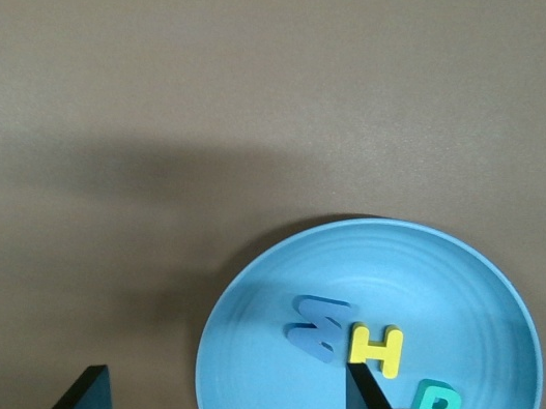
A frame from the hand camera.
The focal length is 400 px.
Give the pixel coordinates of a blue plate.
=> x=263, y=387
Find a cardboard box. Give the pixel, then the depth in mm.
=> I can't see the cardboard box here.
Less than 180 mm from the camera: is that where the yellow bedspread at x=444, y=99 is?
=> No yellow bedspread in view, so I can't say.
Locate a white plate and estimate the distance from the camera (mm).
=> I don't see a white plate.
